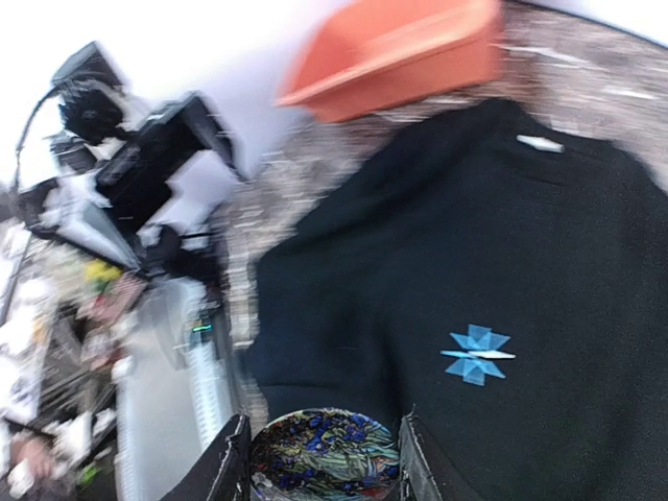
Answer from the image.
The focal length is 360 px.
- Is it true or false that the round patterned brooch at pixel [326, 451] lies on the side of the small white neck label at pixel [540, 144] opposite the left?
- False
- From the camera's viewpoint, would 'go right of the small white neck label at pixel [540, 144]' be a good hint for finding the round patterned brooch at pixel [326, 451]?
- No
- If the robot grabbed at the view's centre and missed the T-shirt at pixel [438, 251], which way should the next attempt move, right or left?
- Right
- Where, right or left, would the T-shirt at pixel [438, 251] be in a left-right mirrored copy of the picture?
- Left
